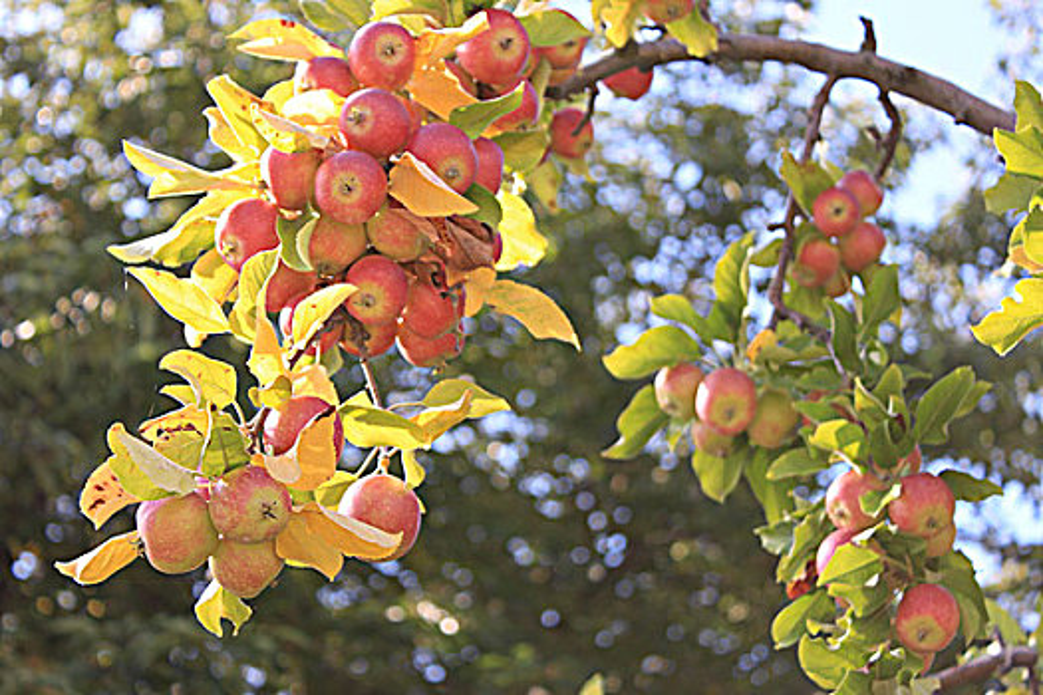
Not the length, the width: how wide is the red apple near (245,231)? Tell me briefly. My estimate is 0.05 metres.
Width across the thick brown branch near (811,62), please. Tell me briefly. About 0.02 metres, judging by the image.
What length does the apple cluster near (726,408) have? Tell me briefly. It's 0.14 metres long.
